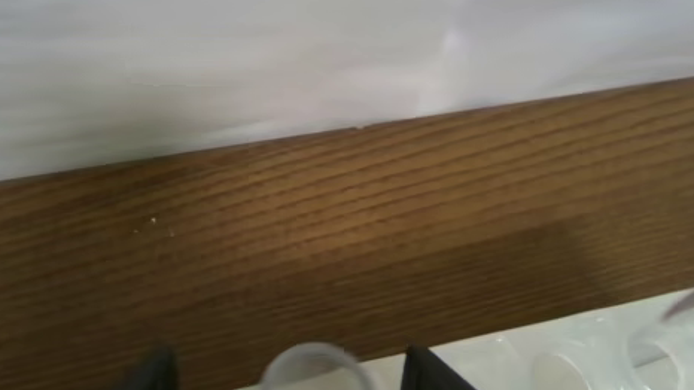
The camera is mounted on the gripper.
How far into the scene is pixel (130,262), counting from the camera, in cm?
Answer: About 21 centimeters from the camera.
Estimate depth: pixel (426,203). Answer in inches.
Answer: Pixel (426,203) sits about 10 inches away.
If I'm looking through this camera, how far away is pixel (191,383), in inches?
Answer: 7 inches from the camera.
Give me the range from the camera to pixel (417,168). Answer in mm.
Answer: It's about 263 millimeters away.
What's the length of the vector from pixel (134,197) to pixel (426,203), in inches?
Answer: Roughly 6 inches in a straight line.
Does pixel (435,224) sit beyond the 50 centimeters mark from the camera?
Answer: Nope
